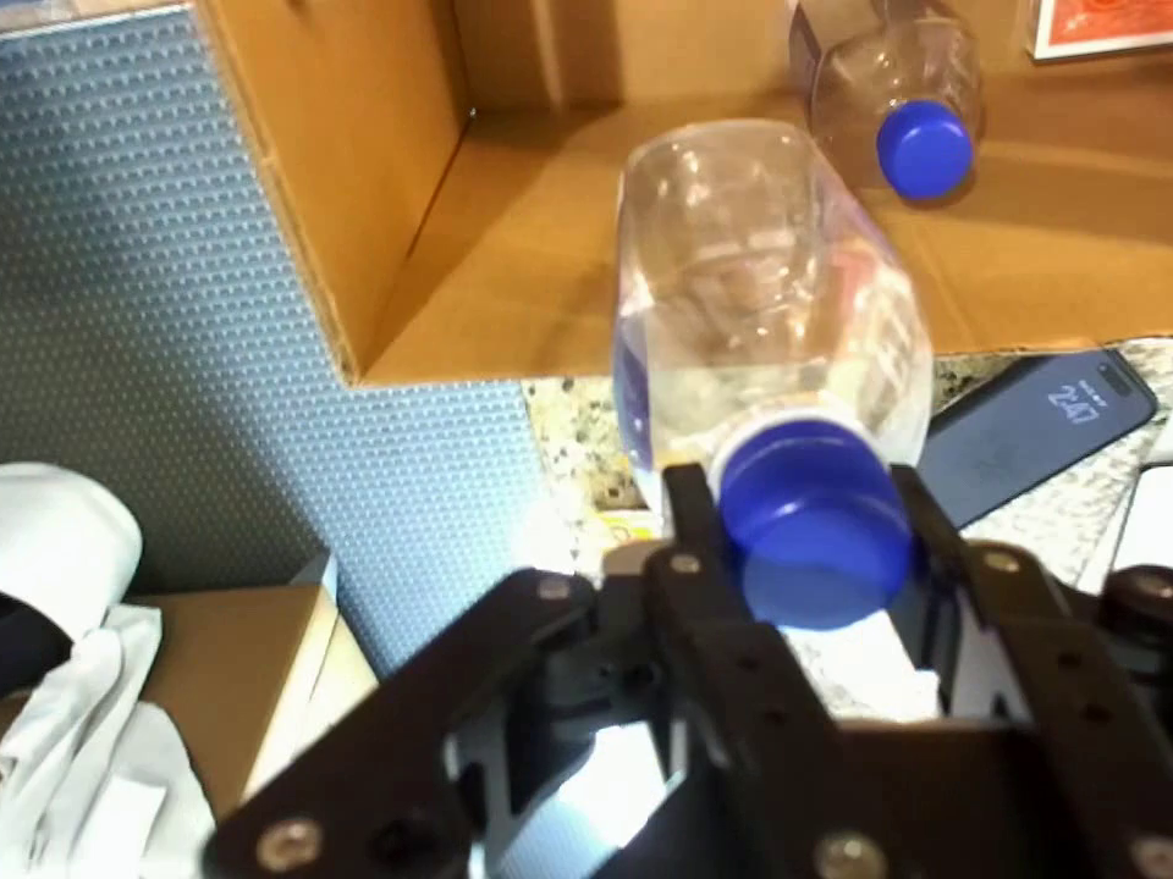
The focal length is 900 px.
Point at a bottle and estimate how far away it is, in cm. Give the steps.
Position in the image: (771, 349)
Endpoints: (613, 368), (932, 379)
Span in the image = √((932 - 613)² + (379 - 368)²) = 319 px
True span ≈ 6.9 cm
Depth = focal length · true span / span in the image = 900 · 6.9 / 319 = 19.5 cm
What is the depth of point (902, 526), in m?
0.139
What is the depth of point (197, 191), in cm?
144.6
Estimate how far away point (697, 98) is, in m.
0.460
